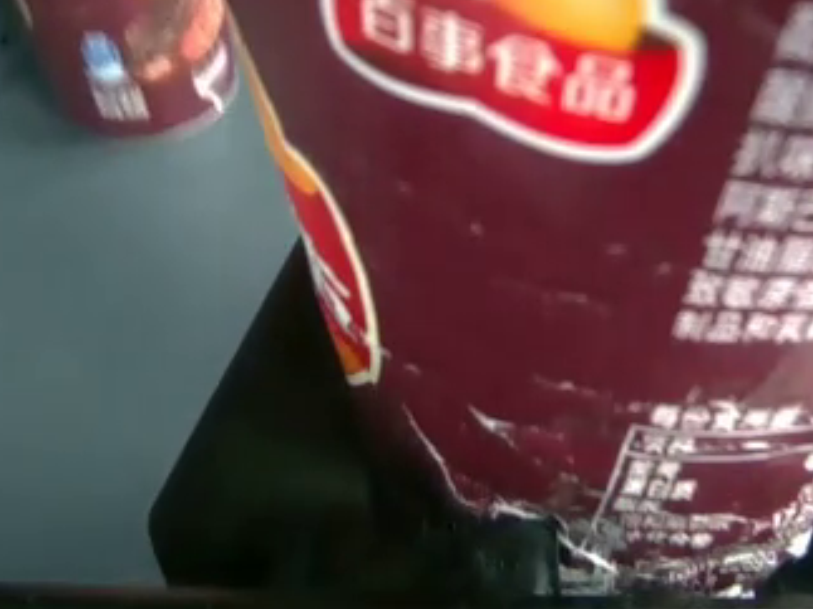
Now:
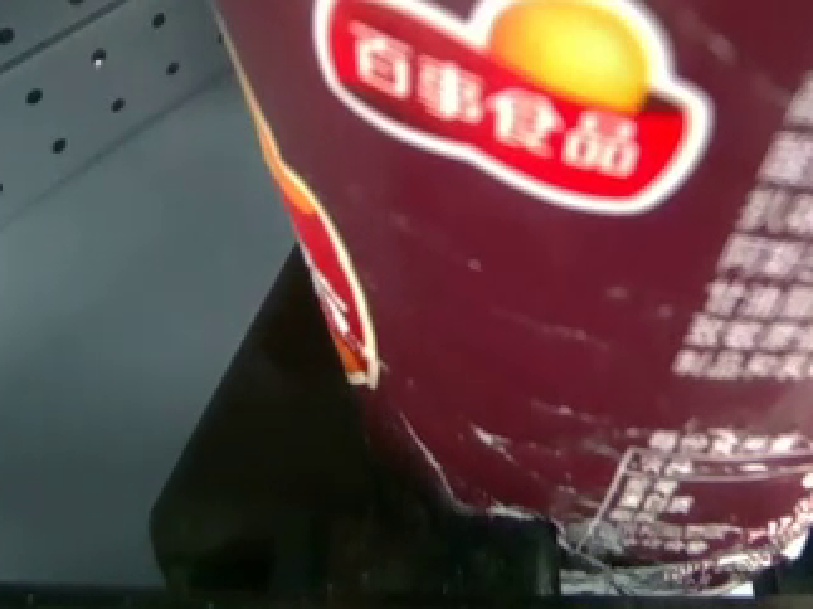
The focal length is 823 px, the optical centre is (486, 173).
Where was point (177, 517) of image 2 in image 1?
on the gripper
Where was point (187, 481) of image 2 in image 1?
on the gripper
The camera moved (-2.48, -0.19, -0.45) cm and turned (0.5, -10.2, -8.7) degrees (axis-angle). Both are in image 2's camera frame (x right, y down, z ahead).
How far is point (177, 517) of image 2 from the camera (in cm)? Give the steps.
In image 1: it moves with the camera, so can't triangulate
Depth by eye ≈ 6.8 cm
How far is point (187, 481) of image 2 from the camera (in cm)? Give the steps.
In image 1: it moves with the camera, so can't triangulate
Depth by eye ≈ 7.0 cm
